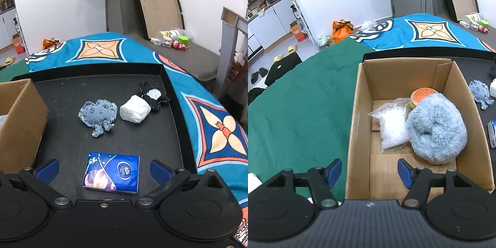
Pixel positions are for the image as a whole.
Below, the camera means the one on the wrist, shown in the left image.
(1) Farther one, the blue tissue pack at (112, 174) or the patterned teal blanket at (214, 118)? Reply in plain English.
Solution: Of the blue tissue pack at (112, 174) and the patterned teal blanket at (214, 118), the camera is farther from the patterned teal blanket.
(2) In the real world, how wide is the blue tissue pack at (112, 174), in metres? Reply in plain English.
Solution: The width across the blue tissue pack at (112, 174) works out to 0.068 m.
